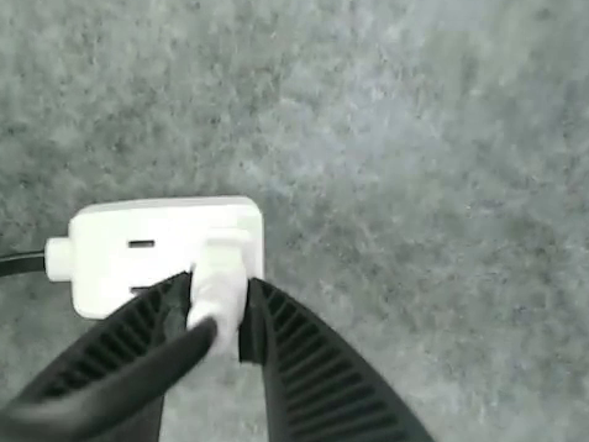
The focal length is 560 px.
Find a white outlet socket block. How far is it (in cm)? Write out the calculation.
Pixel: (125, 247)
Endpoints: (47, 274), (262, 219)
Apparent span = √((262 − 47)² + (274 − 219)²) = 222 px
Actual span ≈ 5.7 cm
Distance from the camera = focal length × actual span / apparent span = 560 × 5.7 / 222 = 14.4 cm
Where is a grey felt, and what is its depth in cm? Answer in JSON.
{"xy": [410, 75], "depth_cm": 15.3}
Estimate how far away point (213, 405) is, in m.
0.17
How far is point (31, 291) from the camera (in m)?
0.16
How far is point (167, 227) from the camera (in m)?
0.14
